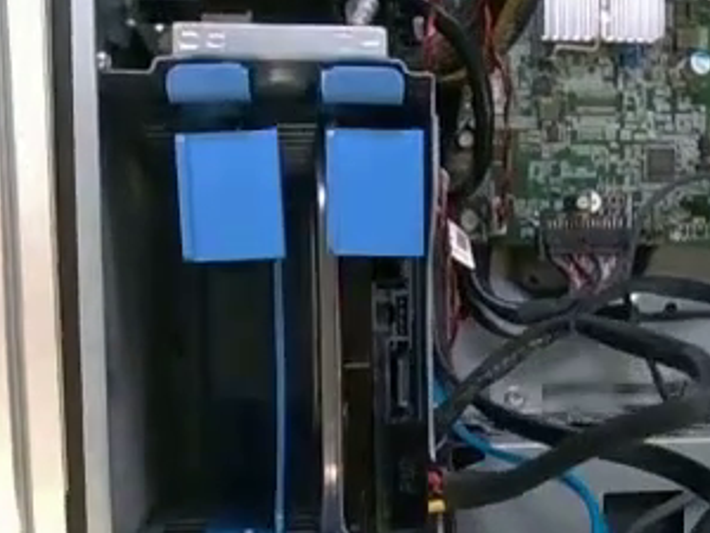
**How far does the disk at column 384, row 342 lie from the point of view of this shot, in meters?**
roughly 0.202 m

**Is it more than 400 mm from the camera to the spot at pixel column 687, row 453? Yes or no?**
no

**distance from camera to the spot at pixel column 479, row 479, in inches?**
roughly 7.4 in

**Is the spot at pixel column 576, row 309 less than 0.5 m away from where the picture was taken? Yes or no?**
yes

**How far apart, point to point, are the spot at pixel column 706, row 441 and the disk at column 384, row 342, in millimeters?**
roughly 116 mm

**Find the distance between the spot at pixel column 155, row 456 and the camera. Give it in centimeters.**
roughly 26.6 cm

